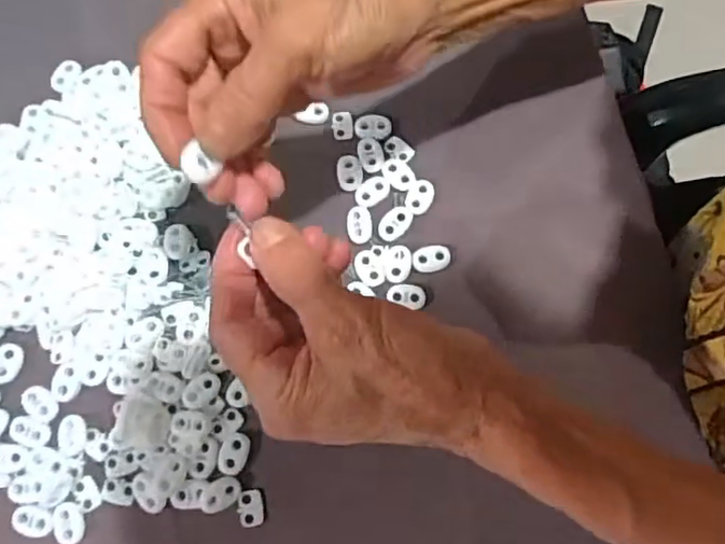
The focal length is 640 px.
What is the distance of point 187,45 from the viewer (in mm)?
243

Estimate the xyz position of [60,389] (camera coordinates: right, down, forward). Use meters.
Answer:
(-0.168, 0.066, 0.374)

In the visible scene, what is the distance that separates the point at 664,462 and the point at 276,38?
22.0 cm

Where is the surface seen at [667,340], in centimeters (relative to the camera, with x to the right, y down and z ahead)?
(17.9, 4.0, 36.7)

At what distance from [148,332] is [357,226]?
0.435 feet

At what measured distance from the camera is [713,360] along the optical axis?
0.317 m

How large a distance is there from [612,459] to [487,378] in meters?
0.060

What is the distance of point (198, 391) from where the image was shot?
36.9 centimetres

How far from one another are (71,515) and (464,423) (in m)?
0.246

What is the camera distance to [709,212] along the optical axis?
399mm

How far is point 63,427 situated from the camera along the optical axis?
366mm

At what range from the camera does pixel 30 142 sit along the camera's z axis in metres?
0.401

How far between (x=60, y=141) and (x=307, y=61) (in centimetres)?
22.3

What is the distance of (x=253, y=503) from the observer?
358mm

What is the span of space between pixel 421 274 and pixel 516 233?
63 mm

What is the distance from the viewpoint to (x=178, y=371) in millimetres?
371

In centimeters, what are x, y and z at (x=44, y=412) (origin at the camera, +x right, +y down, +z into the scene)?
(-17.6, 7.8, 37.2)

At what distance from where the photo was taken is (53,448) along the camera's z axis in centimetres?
36.7
